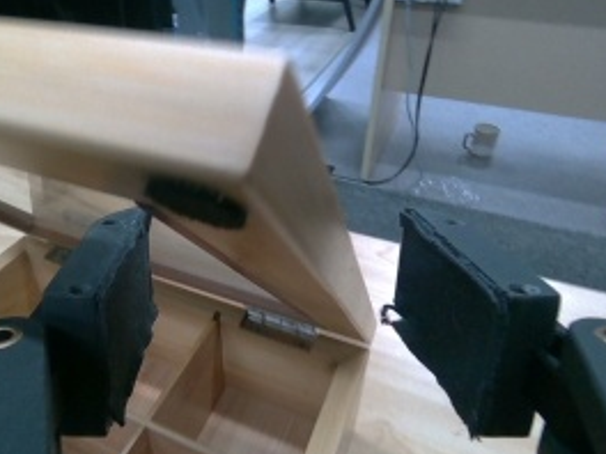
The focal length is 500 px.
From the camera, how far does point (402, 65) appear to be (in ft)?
4.975

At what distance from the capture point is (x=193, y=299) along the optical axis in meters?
0.270

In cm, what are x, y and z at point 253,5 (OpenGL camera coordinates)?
(-34.5, 153.4, -339.1)

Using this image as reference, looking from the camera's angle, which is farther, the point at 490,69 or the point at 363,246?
the point at 490,69

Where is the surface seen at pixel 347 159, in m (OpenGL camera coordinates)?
(0.156, 0.247, -1.850)

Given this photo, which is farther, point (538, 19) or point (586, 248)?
point (586, 248)

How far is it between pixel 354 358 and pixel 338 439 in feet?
0.145

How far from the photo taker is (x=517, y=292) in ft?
0.246

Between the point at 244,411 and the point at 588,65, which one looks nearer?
the point at 244,411

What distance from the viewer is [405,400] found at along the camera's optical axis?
0.319m

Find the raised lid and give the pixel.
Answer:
(26,88)

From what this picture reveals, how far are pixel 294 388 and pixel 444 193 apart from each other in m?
1.546

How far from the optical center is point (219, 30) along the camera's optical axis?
1.935 metres

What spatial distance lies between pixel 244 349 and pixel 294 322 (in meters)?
0.035

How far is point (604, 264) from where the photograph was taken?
4.877 ft

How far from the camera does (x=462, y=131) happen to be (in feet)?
6.850

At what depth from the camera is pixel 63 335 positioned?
2.64 inches

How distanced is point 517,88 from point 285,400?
1419 millimetres
